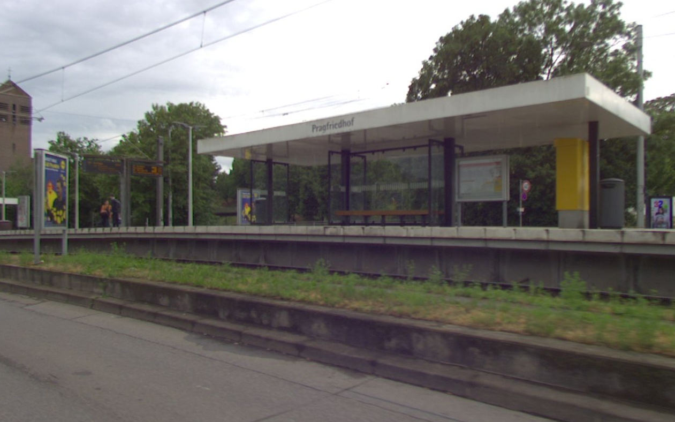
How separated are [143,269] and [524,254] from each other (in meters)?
7.25

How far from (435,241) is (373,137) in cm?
391

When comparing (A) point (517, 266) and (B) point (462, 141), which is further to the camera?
(B) point (462, 141)

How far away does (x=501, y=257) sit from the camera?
35.0 feet

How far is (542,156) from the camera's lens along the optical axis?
30.1m

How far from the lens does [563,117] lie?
11355 mm

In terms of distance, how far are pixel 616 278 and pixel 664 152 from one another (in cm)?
2781

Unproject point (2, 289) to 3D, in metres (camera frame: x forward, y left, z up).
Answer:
(12.16, 7.56, -1.73)

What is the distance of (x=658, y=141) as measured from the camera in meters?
30.8

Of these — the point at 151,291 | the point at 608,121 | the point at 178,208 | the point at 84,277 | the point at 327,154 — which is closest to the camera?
the point at 151,291

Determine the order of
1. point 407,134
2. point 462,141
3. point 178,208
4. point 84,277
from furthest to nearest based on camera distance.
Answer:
point 178,208 > point 462,141 > point 407,134 > point 84,277

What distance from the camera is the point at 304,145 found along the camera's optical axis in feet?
50.5

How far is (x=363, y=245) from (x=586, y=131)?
19.9ft

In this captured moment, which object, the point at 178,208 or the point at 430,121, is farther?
the point at 178,208

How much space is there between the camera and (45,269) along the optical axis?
1148 cm

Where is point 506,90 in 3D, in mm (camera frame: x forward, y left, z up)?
(10239, -3249, 2260)

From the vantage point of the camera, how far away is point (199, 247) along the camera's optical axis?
17.4 metres

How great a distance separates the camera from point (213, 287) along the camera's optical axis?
25.8ft

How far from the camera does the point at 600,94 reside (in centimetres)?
987

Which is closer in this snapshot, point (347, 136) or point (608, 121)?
point (608, 121)

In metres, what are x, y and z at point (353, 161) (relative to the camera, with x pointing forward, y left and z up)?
(16.25, -0.50, 1.47)

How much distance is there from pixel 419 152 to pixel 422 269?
579 cm

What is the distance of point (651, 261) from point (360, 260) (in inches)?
246
